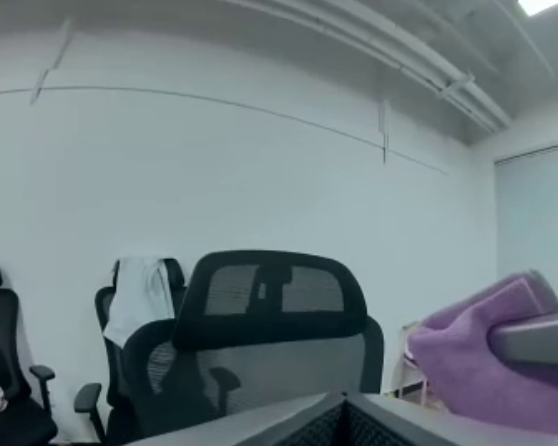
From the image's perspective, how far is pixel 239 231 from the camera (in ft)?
4.818

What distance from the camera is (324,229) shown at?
1631mm

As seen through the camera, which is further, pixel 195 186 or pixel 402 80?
pixel 402 80

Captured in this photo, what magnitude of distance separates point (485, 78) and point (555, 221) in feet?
5.436

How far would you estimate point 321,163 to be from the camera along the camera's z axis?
5.647 feet

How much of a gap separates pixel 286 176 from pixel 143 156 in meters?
0.832

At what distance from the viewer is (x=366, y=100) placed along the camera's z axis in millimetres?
1980

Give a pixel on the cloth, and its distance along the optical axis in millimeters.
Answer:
[492, 357], 116 millimeters

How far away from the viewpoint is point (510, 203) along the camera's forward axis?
183.3 centimetres

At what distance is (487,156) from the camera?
2.139 m

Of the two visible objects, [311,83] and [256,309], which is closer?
[256,309]

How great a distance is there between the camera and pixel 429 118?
2227 mm

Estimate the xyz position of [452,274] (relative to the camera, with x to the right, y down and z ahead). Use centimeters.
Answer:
(160.7, 44.1, 193.9)

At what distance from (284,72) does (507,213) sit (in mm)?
2383

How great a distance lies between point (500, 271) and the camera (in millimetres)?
1830

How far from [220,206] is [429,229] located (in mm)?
1698

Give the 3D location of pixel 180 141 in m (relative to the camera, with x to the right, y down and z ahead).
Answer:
(-0.571, -0.471, 1.463)

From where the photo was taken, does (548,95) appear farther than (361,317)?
Yes
